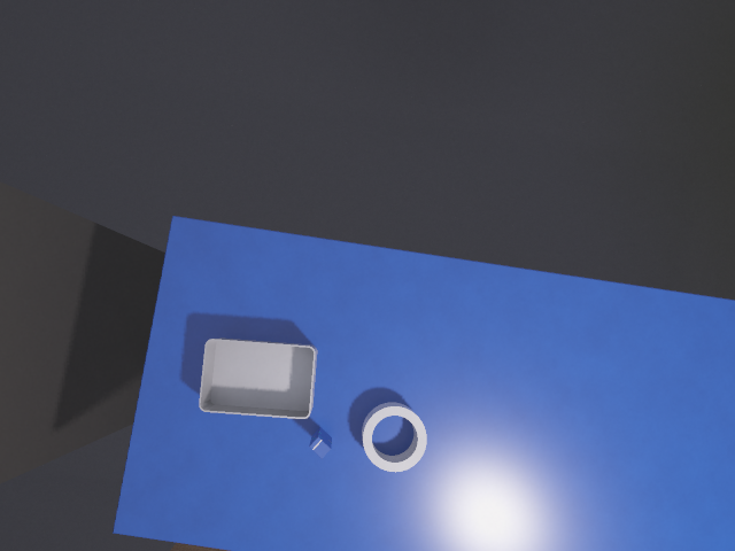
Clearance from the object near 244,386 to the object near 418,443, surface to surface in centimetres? 9
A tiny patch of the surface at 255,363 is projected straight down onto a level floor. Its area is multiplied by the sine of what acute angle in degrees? 90
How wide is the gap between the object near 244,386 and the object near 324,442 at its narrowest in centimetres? 3
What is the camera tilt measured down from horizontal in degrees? 83
